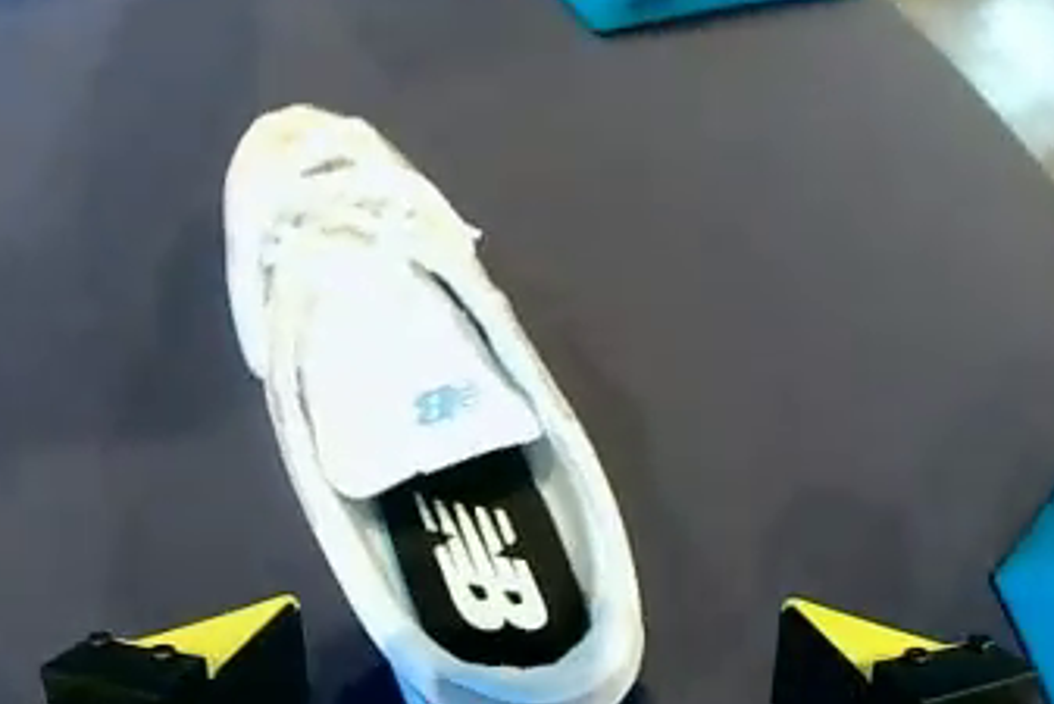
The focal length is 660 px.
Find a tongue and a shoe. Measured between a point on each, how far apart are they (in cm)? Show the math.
Tongue: at (408, 392), depth ≈ 18.8 cm
Shoe: at (426, 461), depth ≈ 17.9 cm
Gap across the image ≈ 2.0 cm
Depth gap = 18.8 - 17.9 = 0.9 cm
Distance = √(gap across the image² + depth gap²) = √(2.0² + 0.9²) = 2.2 cm
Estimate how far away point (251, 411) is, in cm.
27.5
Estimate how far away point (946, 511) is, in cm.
30.0
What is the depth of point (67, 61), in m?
0.34
